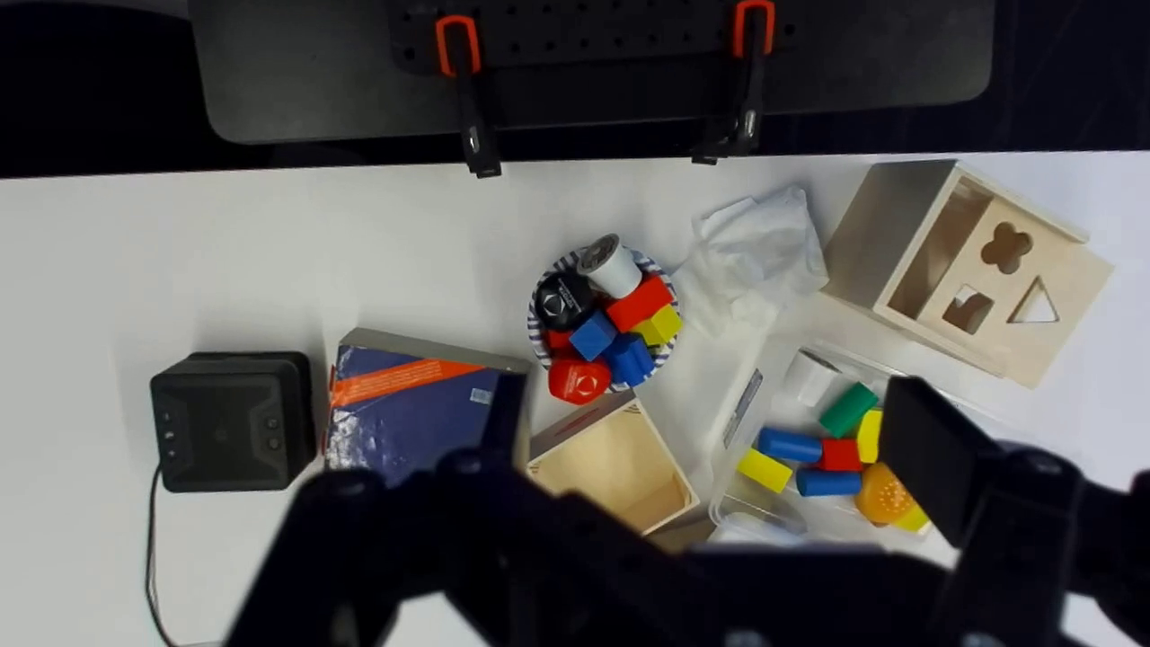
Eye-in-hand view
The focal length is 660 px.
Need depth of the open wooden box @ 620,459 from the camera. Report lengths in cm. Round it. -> 72 centimetres.
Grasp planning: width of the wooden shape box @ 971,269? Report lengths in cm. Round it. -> 14 centimetres.
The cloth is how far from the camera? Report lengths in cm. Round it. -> 63 centimetres.
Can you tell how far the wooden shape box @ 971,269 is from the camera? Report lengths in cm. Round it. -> 57 centimetres.
